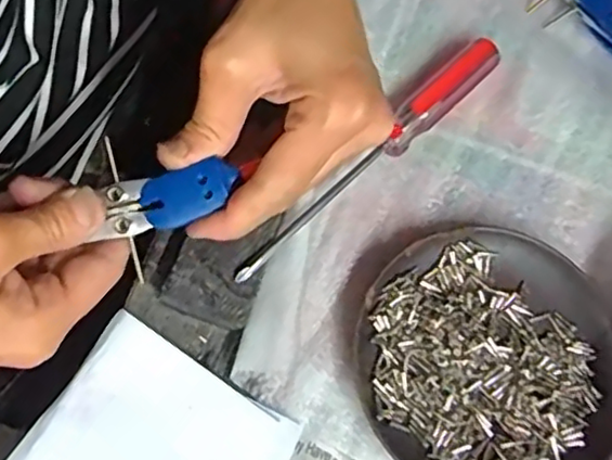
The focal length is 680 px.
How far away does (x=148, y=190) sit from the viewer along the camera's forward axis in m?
0.27

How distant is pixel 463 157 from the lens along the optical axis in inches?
13.87

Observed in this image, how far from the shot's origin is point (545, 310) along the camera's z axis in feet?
1.06

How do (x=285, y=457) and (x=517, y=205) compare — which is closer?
(x=285, y=457)

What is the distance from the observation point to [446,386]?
0.31m

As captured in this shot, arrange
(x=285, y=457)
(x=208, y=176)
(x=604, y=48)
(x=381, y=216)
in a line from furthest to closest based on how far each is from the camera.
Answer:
1. (x=604, y=48)
2. (x=381, y=216)
3. (x=285, y=457)
4. (x=208, y=176)

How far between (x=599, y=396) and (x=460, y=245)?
0.287 ft

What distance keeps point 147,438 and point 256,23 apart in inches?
7.32

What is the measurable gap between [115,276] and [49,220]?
0.112ft

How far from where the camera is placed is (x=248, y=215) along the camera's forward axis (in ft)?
0.86

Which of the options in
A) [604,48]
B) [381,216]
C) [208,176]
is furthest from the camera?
[604,48]

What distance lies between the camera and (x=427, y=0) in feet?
1.23

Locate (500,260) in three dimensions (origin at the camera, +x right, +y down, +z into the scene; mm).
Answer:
(90, 14, 325)

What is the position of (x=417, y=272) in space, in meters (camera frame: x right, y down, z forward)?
(0.051, 0.019, 0.320)

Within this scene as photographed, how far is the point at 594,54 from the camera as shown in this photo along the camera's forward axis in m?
0.37

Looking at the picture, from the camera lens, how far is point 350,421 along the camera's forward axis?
31.1 centimetres

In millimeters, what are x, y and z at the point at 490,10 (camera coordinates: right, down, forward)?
(99, -119, 369)

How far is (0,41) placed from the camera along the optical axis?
0.967 feet

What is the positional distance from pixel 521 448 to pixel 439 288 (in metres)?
0.07

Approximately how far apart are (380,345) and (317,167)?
0.10 m

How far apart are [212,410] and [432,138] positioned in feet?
0.57

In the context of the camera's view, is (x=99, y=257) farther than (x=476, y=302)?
No

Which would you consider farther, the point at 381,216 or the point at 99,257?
the point at 381,216
